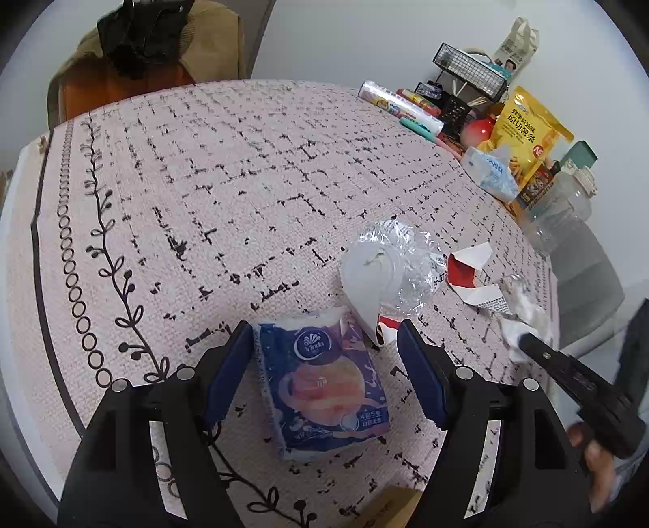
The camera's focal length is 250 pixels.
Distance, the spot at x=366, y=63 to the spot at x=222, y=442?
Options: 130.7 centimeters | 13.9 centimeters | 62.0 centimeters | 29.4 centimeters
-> 130.7 centimeters
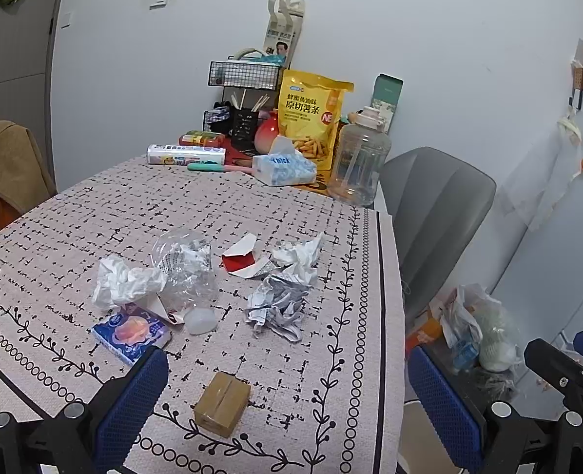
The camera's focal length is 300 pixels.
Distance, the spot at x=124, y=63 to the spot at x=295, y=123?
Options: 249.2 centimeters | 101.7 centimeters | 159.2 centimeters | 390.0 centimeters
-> 101.7 centimeters
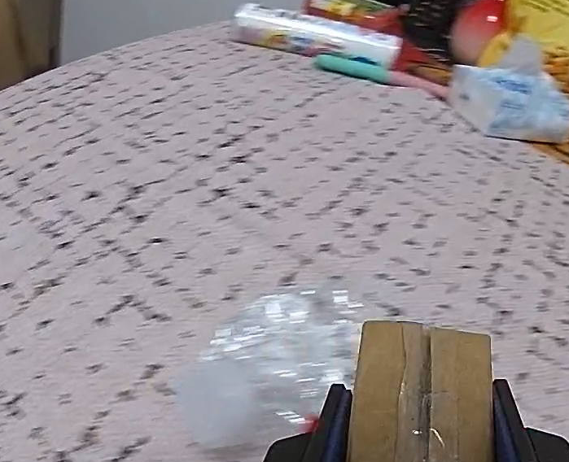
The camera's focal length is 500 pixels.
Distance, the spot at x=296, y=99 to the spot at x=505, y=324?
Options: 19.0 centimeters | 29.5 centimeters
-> 29.5 centimeters
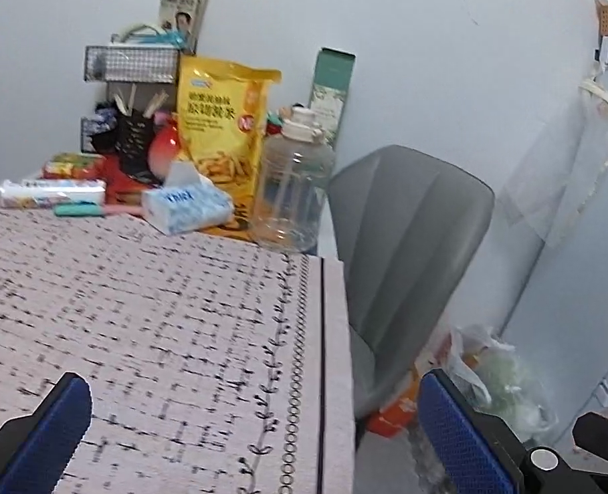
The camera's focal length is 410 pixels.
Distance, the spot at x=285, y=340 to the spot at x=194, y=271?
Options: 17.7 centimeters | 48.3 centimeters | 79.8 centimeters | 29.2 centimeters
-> 17.7 centimeters
